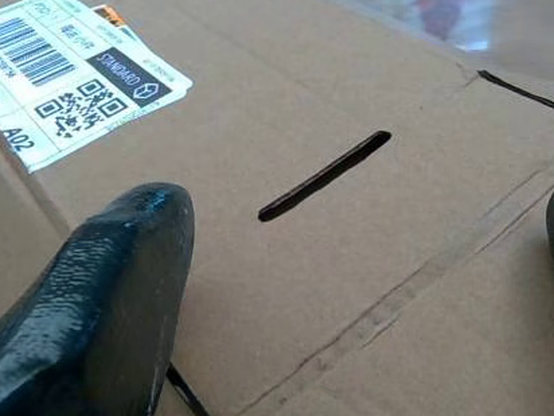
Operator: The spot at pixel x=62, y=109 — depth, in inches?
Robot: ~7 in
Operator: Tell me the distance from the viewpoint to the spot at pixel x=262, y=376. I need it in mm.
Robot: ~91 mm
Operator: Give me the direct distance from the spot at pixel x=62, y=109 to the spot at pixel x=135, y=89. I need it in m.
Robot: ~0.02 m
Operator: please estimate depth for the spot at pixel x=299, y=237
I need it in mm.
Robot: ~114 mm
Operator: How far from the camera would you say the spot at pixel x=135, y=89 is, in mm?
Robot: ~170 mm
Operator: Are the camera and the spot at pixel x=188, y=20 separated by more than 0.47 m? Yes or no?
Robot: no
